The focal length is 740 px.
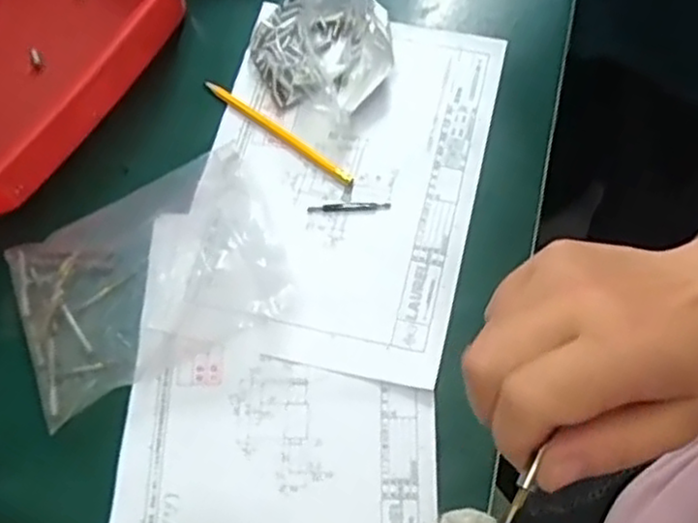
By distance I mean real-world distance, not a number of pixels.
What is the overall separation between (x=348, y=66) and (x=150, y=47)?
15.7 centimetres

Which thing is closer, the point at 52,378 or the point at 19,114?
the point at 52,378

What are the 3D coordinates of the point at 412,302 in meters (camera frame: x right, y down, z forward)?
(0.045, 0.029, 0.526)

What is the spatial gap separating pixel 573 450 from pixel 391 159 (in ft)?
1.178

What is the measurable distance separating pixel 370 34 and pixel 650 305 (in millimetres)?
382

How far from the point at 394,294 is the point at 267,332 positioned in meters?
0.094

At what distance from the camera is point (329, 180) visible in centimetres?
56.6

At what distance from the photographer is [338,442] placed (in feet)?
1.638

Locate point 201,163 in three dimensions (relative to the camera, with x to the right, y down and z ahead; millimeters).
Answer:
(-108, -72, 546)

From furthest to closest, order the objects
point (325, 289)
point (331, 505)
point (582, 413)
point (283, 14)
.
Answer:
point (283, 14) → point (325, 289) → point (331, 505) → point (582, 413)

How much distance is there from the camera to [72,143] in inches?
22.51

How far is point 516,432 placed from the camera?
239mm

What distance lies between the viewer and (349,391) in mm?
509

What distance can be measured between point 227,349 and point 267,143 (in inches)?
6.49

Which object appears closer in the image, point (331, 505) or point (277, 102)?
point (331, 505)

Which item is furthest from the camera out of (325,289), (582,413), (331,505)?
(325,289)

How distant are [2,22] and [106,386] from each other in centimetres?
32.6

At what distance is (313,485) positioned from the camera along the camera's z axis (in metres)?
0.490

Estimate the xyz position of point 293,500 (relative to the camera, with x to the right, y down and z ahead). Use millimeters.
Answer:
(-36, 157, 487)

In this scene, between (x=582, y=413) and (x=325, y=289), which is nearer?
(x=582, y=413)

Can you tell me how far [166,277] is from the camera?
54.2 centimetres

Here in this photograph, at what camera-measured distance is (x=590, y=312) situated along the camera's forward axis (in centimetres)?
24.1

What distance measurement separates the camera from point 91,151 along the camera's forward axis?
23.60 inches
